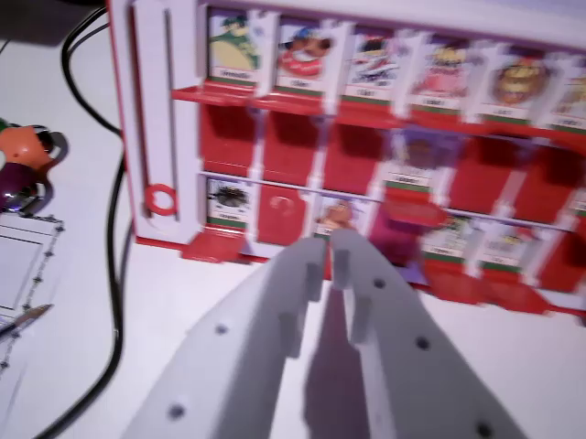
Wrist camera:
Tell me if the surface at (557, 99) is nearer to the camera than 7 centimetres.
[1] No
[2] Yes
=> 1
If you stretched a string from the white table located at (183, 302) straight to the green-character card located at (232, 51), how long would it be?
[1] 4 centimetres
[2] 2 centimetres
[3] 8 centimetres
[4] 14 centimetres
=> 4
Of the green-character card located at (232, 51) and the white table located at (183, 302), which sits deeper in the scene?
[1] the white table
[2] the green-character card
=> 1
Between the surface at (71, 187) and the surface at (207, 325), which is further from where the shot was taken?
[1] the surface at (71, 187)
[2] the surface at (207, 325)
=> 1
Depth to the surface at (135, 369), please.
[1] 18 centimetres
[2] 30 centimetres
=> 1
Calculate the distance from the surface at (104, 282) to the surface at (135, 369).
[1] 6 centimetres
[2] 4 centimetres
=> 1
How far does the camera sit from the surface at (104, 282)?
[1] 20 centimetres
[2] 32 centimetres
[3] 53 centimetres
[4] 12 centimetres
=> 1
